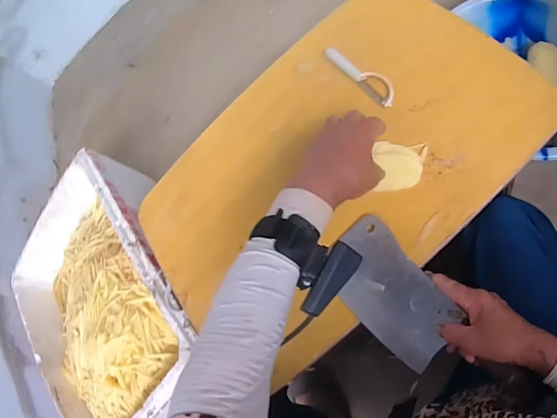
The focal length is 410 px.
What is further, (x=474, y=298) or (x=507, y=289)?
(x=507, y=289)

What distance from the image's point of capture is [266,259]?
31.6 centimetres

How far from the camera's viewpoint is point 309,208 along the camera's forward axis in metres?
0.337

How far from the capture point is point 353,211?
499 mm

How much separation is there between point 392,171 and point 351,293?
0.155 meters

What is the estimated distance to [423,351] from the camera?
16.29 inches

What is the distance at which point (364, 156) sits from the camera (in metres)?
0.385

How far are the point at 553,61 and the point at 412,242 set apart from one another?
503 mm

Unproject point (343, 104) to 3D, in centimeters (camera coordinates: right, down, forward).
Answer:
(8.8, -14.7, 55.5)

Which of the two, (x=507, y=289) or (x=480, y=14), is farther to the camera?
(x=480, y=14)

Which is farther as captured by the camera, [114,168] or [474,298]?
[114,168]

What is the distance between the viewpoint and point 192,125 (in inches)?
43.35

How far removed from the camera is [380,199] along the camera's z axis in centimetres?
48.3

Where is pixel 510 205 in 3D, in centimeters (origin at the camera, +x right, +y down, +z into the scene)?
(28.9, -0.7, 45.3)

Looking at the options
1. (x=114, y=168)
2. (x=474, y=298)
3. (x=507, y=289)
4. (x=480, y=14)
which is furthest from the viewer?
(x=114, y=168)

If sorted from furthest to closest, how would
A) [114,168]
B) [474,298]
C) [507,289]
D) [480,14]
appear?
[114,168] > [480,14] > [507,289] > [474,298]

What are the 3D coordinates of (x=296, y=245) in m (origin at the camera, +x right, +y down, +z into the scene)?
(0.014, 0.029, 0.327)

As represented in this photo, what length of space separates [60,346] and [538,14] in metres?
1.251

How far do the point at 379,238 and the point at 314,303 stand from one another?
0.162 meters

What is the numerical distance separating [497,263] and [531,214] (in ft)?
0.284

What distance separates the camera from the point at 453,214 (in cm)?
44.9

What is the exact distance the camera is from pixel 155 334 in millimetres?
661

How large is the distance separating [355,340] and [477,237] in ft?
1.156
